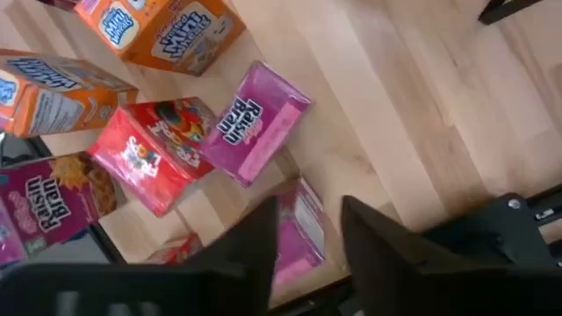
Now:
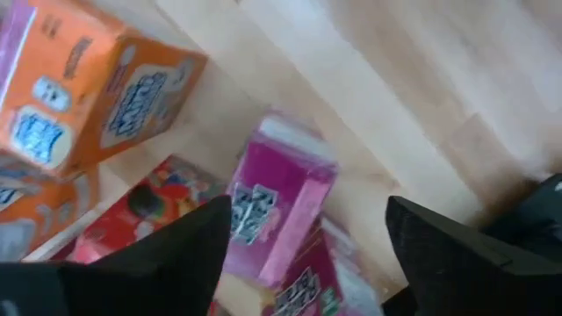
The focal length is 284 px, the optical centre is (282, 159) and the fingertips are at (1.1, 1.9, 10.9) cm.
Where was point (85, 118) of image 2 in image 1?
[149, 20]
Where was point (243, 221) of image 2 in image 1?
[235, 124]
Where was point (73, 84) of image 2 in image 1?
out of view
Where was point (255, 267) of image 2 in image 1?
[235, 164]
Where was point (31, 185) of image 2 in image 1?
[88, 84]
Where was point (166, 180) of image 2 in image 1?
[187, 108]
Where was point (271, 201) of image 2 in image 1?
[257, 114]
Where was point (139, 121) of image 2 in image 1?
[181, 49]
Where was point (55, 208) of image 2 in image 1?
[100, 105]
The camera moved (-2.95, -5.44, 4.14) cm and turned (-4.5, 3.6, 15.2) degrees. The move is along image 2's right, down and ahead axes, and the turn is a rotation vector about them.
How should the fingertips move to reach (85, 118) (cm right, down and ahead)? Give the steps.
In image 1: (149, 20)
Lens distortion: small
Without the rotation = (149, 20) rotated by (4.5, -3.6, -15.2) degrees = (83, 32)
Parallax in y = 32 − 118 = -86 px
Pixels from centre = 32 − 159 = -127 px
Depth = (focal length × move down − pixels from centre × move ahead) ÷ parallax = (284 × (-5.44) − (-127) × 4.14) ÷ (-86) = (-1544.96 − (-525.78)) ÷ (-86) = -1019.18 ÷ (-86) = 11.9 cm
Right of the camera = (x − centre x) × depth ÷ focal length = (85 − 282) × 11.9 ÷ 284 = -8.3 cm
Down from the camera = (y − centre y) × depth ÷ focal length = (118 − 159) × 11.9 ÷ 284 = -1.7 cm
Offset = (right, down, depth) − fingertips = (-8.3, -1.7, 11.9) − (1.1, 1.9, 10.9) = (-9.4, -3.6, 1.0) cm
Between the fingers? no
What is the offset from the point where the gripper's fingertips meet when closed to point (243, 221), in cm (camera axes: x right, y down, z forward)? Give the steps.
In image 1: (235, 124)
Lens distortion: small
Without the rotation = (235, 124) rotated by (4.5, -3.6, -15.2) degrees = (205, 117)
Parallax in y = 117 − 221 = -104 px
Pixels from centre = 117 − 159 = -42 px
Depth = (focal length × move down − pixels from centre × move ahead) ÷ parallax = (284 × (-5.44) − (-42) × 4.14) ÷ (-104) = (-1544.96 − (-173.88)) ÷ (-104) = -1371.08 ÷ (-104) = 13.2 cm
Right of the camera = (x − centre x) × depth ÷ focal length = (243 − 282) × 13.2 ÷ 284 = -1.8 cm
Down from the camera = (y − centre y) × depth ÷ focal length = (221 − 159) × 13.2 ÷ 284 = 2.9 cm
Offset = (right, down, depth) − fingertips = (-1.8, 2.9, 13.2) − (1.1, 1.9, 10.9) = (-2.9, 1.0, 2.3) cm
Between the fingers? no
